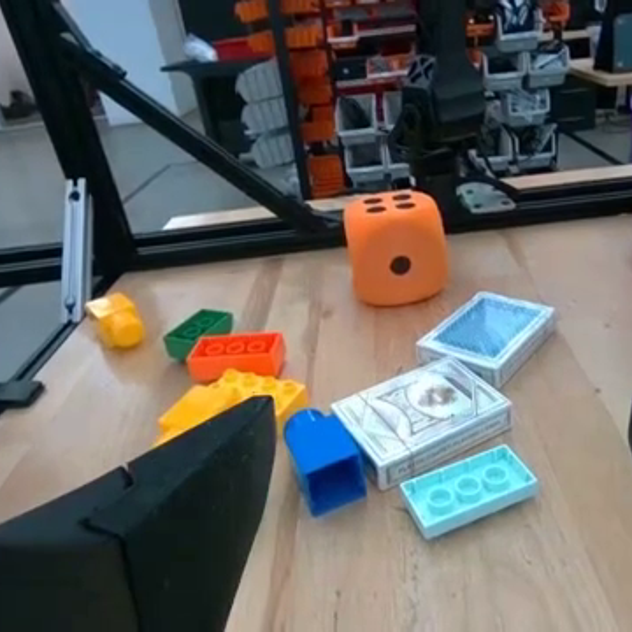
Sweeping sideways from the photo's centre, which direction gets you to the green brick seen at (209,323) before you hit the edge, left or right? Left.
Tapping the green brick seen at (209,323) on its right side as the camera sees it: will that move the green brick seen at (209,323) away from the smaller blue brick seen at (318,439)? Yes.
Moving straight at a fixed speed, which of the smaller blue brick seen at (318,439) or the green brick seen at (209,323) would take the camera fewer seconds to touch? The smaller blue brick.
